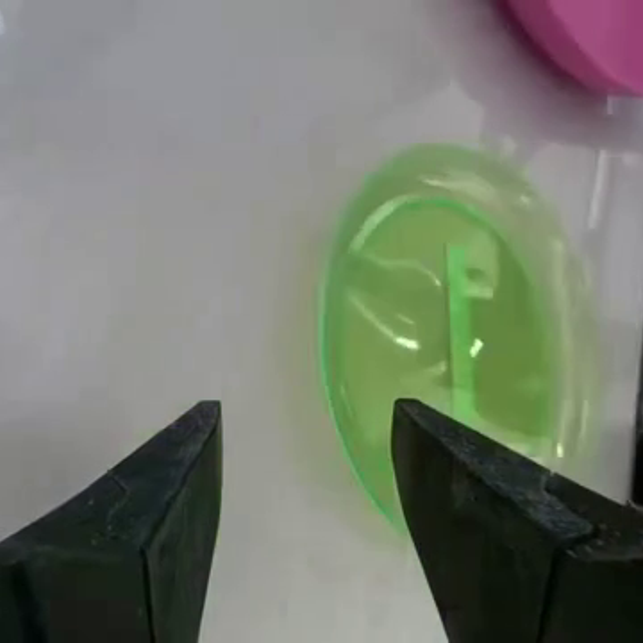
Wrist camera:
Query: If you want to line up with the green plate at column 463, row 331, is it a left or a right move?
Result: right
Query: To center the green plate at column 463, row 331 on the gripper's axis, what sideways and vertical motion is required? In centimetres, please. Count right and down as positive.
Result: 7.5, 2.7
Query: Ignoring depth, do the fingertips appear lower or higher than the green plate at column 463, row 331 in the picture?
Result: lower
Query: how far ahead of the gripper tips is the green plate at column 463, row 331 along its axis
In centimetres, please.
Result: 12.6
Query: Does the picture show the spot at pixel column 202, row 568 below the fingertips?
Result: yes
